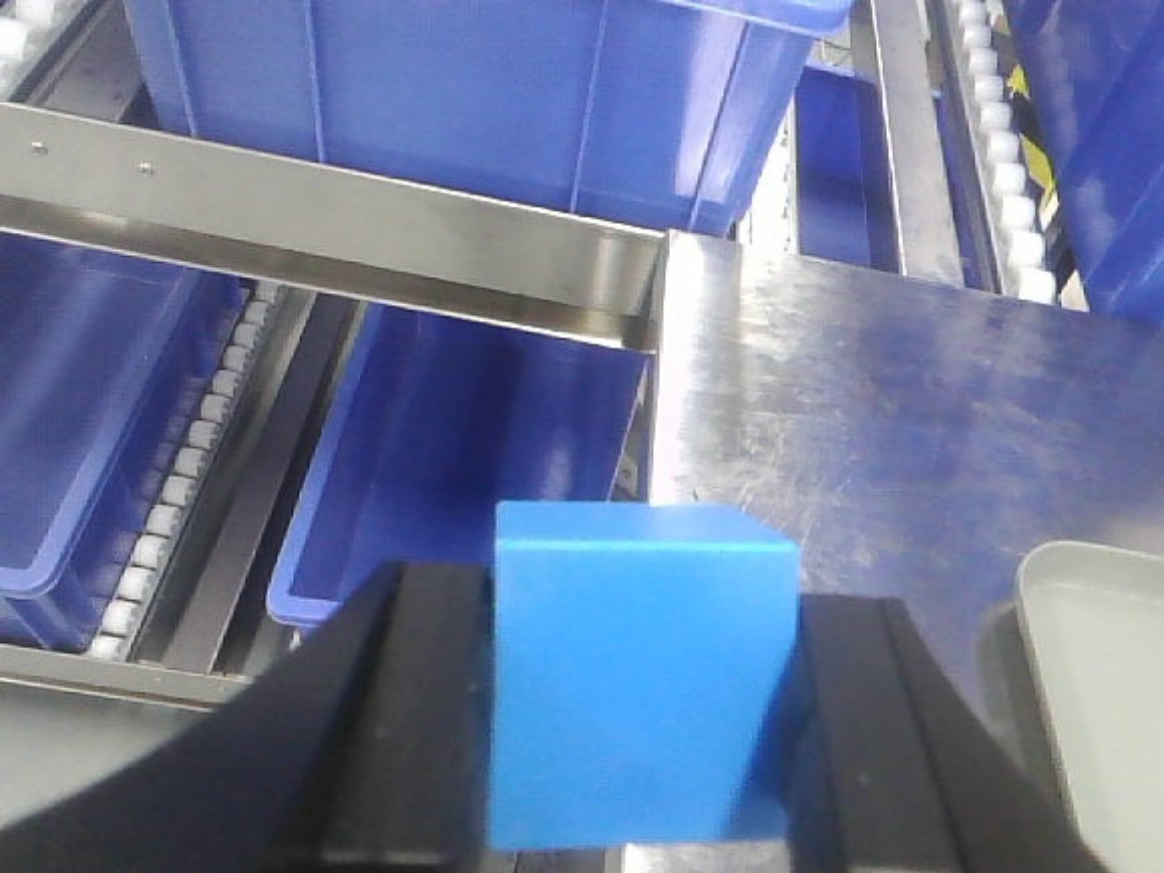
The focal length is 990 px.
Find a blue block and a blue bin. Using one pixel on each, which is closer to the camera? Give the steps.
Blue block: at (646, 618), depth: about 10.6 cm
Blue bin: at (109, 336), depth: about 105.2 cm
Compare the depths: 10.6 < 105.2
Closer: blue block
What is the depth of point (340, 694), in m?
0.089
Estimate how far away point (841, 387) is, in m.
0.469
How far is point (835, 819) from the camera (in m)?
0.082
